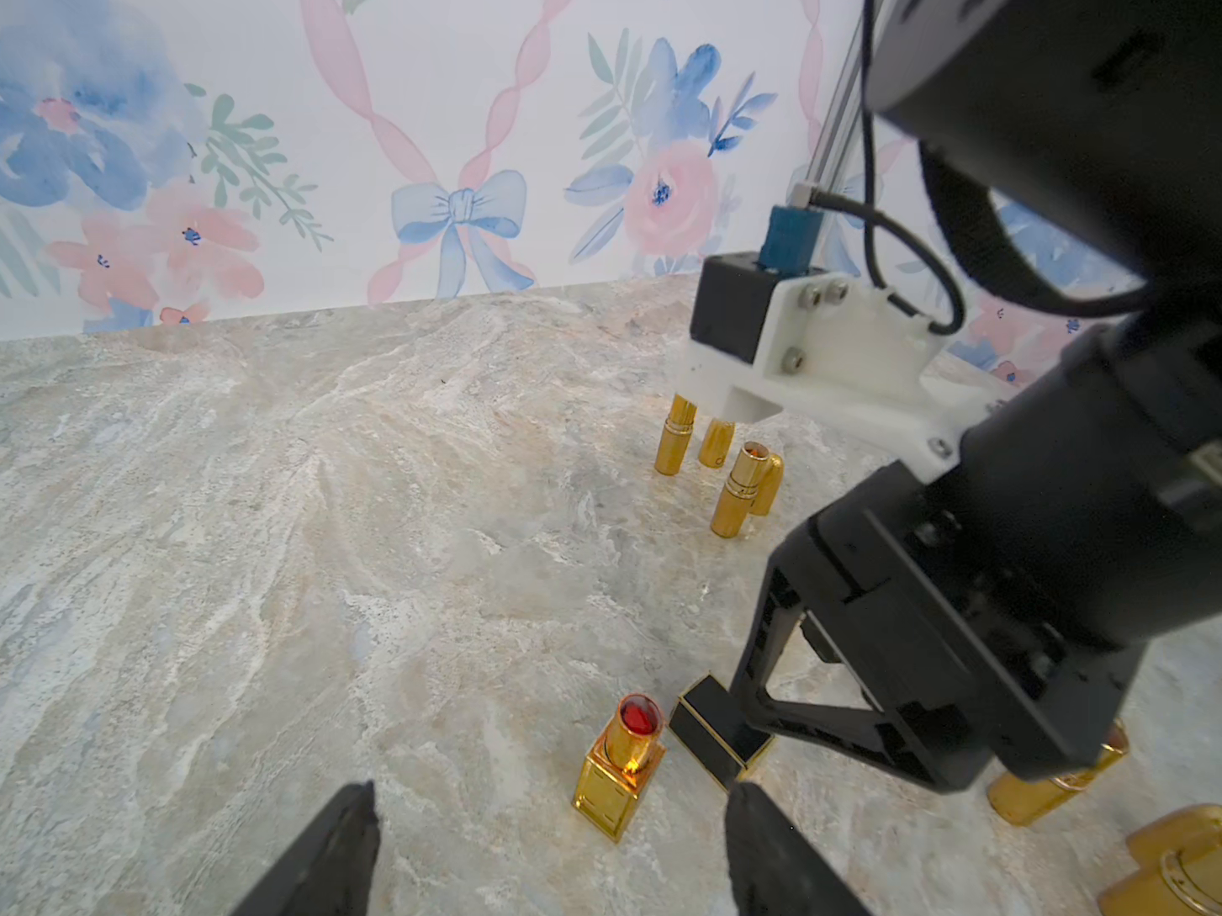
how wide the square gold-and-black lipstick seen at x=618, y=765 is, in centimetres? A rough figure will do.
2 cm
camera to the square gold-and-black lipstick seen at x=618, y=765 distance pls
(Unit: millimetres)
203 mm
